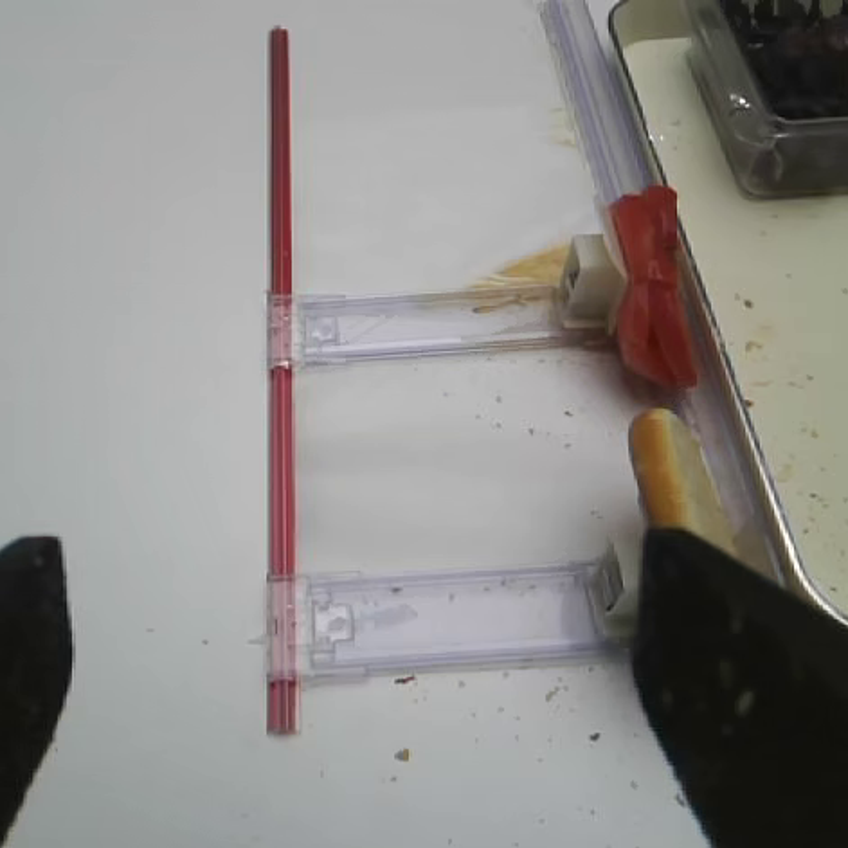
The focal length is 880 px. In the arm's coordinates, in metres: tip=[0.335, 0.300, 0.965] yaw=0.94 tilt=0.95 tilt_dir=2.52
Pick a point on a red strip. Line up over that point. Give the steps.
Red strip: at (283, 514)
Going straight down, the gripper lands at: (355, 818)
Error right in the picture ≈ -0.028 m
Error up in the picture ≈ 0.112 m
Picture right, in the arm's axes = (cos(yaw), sin(yaw)) = (cos(0.94), sin(0.94)) = (0.590, 0.808)
Picture up, in the arm's axes = (-sin(yaw), cos(yaw)) = (-0.808, 0.590)
Move = error right · picture right + error up · picture up = -0.028 · (0.590, 0.808) + 0.112 · (-0.808, 0.590) = (-0.107, 0.043) m
Goal = tip + move = (0.335, 0.300) + (-0.107, 0.043) = (0.228, 0.343) m
Length of the move = √((-0.107)² + 0.043²) = 0.115 m
Lined up before the move (within 0.02 m)? 0.115 ≥ 0.02, so no
